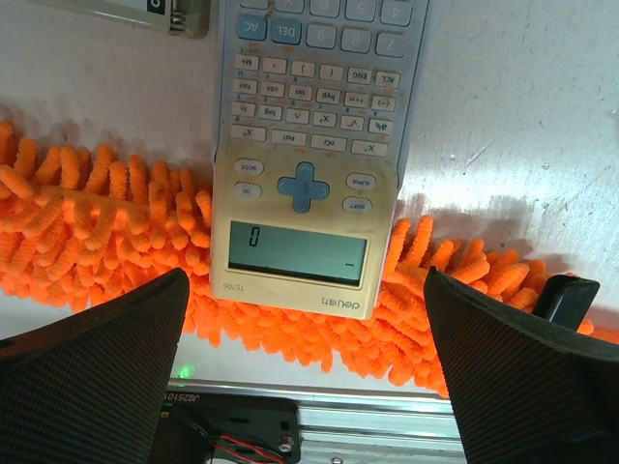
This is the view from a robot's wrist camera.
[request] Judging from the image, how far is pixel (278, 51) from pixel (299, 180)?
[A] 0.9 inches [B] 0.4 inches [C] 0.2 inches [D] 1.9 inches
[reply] D
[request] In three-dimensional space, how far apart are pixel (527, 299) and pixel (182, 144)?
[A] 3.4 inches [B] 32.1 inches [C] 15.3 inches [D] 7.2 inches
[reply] D
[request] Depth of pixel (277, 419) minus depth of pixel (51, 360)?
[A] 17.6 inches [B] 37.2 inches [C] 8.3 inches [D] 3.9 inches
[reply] C
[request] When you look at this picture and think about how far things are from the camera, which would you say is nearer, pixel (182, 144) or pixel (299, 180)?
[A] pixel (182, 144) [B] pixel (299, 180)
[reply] B
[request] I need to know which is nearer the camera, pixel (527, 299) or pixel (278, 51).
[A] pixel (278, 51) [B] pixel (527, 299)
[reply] A
